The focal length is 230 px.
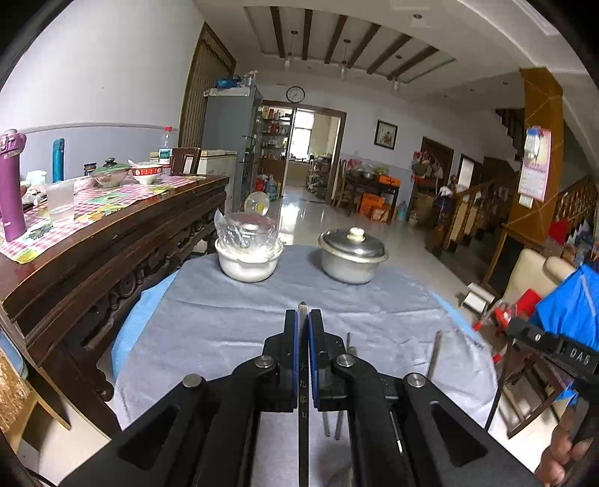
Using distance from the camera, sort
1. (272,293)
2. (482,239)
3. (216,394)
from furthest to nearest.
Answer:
1. (482,239)
2. (272,293)
3. (216,394)

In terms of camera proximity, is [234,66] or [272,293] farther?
[234,66]

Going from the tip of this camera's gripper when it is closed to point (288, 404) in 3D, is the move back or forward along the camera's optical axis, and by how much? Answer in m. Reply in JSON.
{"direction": "back", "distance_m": 0.061}

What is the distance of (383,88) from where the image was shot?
3542 millimetres

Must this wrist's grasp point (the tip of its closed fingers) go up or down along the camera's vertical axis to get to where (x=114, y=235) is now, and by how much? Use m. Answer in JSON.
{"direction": "up", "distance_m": 0.075}

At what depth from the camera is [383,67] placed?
2.715 metres

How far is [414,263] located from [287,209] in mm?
2310

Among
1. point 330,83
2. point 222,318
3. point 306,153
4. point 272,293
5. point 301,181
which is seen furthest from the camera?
point 301,181

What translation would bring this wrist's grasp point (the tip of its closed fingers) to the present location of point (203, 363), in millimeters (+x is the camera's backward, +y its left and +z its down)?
(-208, 164, 148)

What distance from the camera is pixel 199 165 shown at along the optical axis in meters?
1.551

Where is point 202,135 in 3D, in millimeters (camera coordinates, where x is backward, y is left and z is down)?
(-2597, 1302, -1644)

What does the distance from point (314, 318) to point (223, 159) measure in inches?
88.88

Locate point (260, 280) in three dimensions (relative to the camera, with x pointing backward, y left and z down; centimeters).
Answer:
(-59.7, 10.3, 6.0)

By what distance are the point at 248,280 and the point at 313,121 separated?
4808 mm

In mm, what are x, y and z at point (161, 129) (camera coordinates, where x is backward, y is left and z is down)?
(-1685, 1332, -1236)

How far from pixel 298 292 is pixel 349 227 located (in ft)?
10.170

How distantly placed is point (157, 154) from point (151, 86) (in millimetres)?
682

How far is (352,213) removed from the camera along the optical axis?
14.648 feet

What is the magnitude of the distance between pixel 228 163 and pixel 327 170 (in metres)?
3.162

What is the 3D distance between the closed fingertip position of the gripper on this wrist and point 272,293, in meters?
0.446

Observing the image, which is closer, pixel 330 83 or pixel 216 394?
pixel 216 394

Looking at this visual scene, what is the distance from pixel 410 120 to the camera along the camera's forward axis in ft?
13.171

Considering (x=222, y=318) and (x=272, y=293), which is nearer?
(x=222, y=318)

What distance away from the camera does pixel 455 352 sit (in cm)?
43.1

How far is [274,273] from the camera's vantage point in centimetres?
66.0

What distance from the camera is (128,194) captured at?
491 mm

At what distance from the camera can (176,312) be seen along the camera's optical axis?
432 mm
